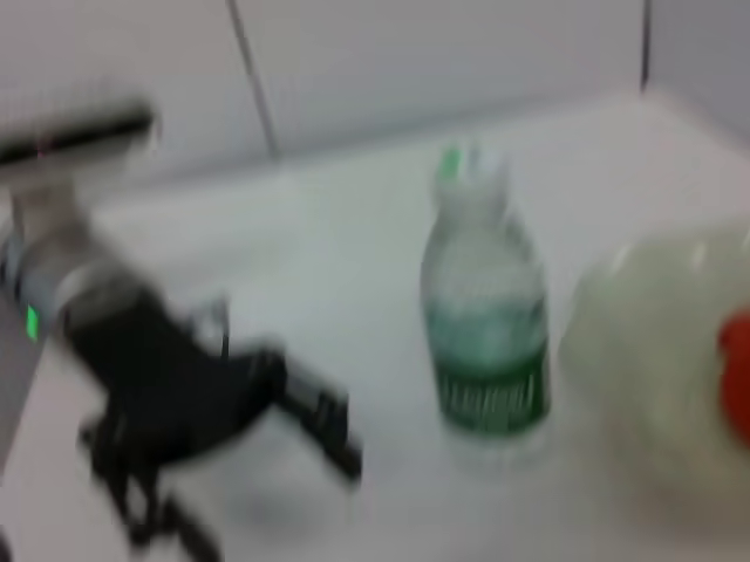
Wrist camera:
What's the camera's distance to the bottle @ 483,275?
30.3 centimeters, roughly.
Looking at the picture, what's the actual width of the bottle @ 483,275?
I'd say 5.4 centimeters.
